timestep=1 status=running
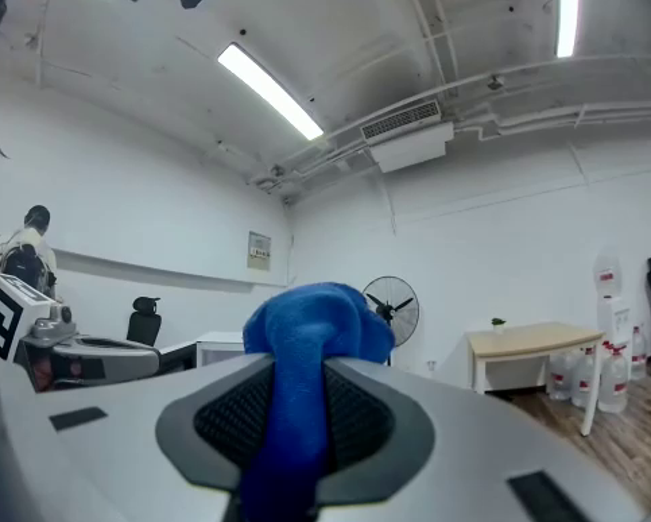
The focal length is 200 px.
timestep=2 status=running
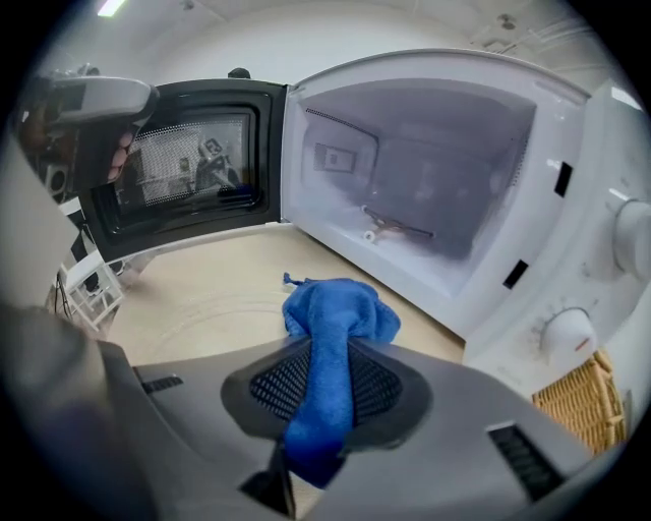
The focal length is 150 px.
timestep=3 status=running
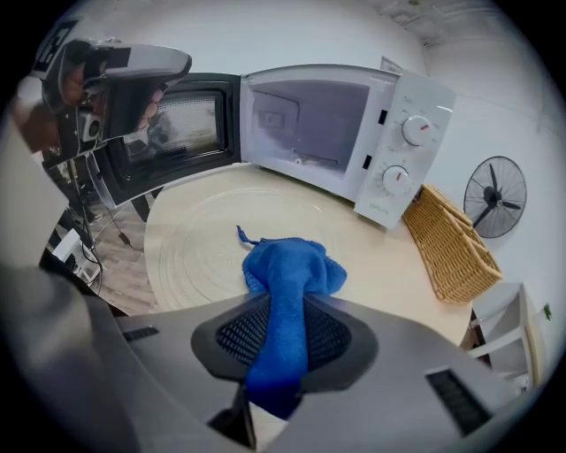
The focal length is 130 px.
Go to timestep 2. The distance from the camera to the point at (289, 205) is 1 ft.
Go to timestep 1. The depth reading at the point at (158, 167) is 6 ft.
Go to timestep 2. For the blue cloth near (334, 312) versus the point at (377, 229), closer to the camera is the blue cloth near (334, 312).
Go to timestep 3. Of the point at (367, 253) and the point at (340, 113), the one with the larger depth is the point at (340, 113).
